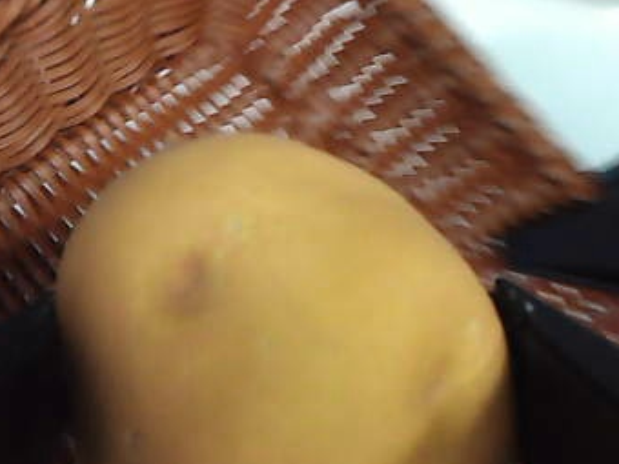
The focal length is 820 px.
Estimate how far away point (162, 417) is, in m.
0.098
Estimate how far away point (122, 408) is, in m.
0.102
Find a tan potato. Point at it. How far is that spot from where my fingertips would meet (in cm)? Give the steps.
Where the fingertips would meet: at (284, 310), depth ≈ 13.3 cm
Tan potato: at (290, 363), depth ≈ 9.7 cm
Ahead = object depth − fingertip depth = 9.7 − 13.3 = -3.6 cm
Right of the fingertips ≈ 0.1 cm
Down from the fingertips ≈ -0.1 cm
Straight-line distance = √(ahead² + right² + down²) = √((-3.6)² + 0.1² + (-0.1)²) = 3.6 cm
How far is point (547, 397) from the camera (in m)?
0.109
